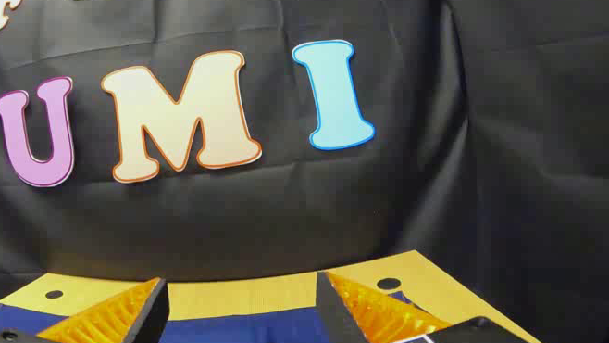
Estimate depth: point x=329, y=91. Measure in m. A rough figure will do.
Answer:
Approximately 0.75 meters
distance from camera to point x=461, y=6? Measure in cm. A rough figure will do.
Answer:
Approximately 77 centimeters
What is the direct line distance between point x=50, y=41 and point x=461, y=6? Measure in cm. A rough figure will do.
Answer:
Approximately 130 centimeters
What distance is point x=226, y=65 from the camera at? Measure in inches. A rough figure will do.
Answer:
Approximately 27 inches
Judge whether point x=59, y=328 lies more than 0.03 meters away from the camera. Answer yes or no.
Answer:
Yes
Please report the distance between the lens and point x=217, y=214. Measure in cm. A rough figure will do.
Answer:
Approximately 71 centimeters
